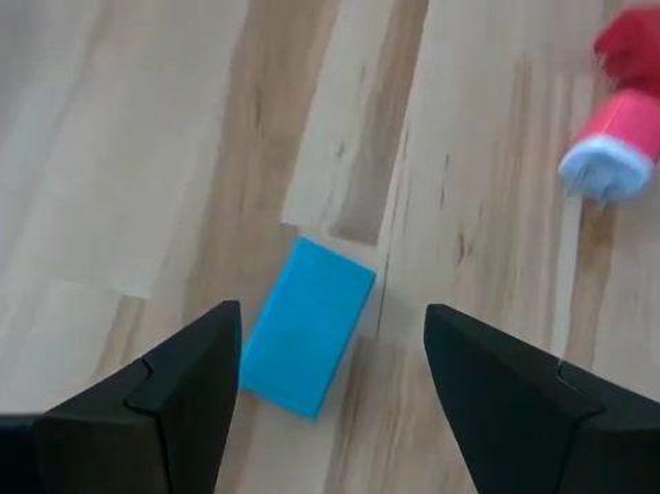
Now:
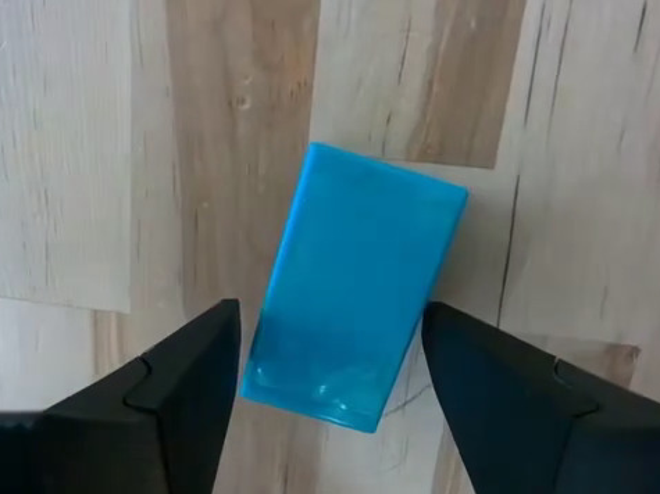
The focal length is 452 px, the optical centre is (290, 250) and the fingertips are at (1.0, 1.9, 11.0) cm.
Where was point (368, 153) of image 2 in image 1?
[320, 240]
